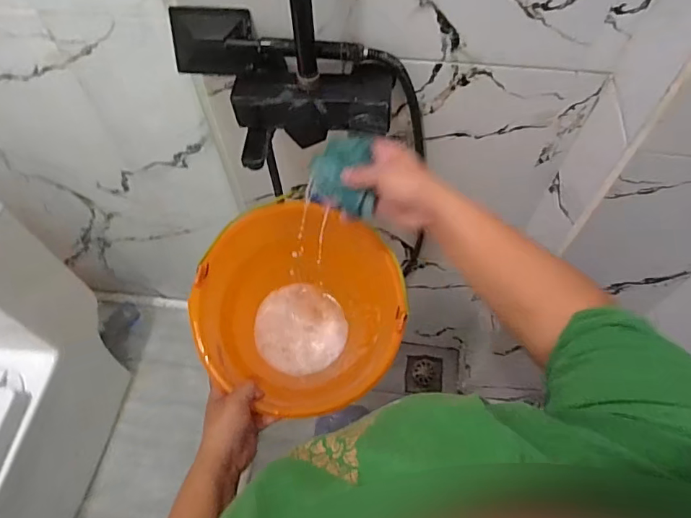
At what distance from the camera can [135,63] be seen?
73.7 centimetres

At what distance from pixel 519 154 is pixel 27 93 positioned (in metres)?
0.828

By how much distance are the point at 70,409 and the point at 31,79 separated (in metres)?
0.739

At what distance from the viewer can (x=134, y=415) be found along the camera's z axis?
136.8 cm

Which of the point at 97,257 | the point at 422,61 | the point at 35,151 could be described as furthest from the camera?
the point at 97,257

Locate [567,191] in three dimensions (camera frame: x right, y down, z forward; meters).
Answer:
(0.337, -0.103, 0.731)

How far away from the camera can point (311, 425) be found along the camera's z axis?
1411 millimetres

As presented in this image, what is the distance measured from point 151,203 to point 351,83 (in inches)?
25.25

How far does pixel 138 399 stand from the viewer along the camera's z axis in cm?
138.9

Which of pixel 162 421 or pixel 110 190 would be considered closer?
pixel 110 190

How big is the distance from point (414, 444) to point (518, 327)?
0.602 feet

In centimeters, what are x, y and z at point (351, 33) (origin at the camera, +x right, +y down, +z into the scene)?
(0.7, -27.7, 59.0)

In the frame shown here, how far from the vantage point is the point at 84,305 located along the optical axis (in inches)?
45.29

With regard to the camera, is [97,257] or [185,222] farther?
[97,257]

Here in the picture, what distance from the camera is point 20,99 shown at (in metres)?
0.845

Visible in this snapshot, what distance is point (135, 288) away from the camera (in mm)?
1444

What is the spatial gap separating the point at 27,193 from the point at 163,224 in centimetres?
30.9

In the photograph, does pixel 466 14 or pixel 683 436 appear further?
pixel 466 14

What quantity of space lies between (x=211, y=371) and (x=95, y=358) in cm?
81.4

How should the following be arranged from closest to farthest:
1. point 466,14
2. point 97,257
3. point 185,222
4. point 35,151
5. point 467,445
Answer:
point 467,445 < point 466,14 < point 35,151 < point 185,222 < point 97,257

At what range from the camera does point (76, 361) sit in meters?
1.138

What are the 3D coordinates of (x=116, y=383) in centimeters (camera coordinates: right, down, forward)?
(-63.4, 34.5, 134.1)

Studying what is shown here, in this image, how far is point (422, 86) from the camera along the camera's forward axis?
2.136ft
